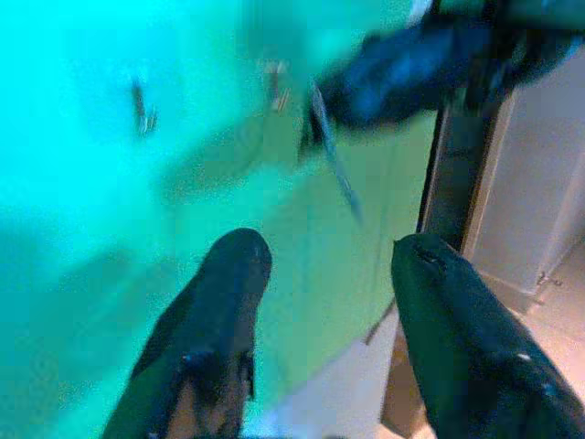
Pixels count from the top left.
Between the spot at pixel x=245, y=230 and the spot at pixel x=318, y=257, which is nearer the lens? Answer in JSON.

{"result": "spot at pixel x=245, y=230"}

Report the depth value at the spot at pixel x=154, y=224. I need it in millimetres. Answer in JSON.

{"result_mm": 225}

i need the depth for the spot at pixel x=226, y=82
I need it in millimetres. Answer in JSON.

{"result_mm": 227}

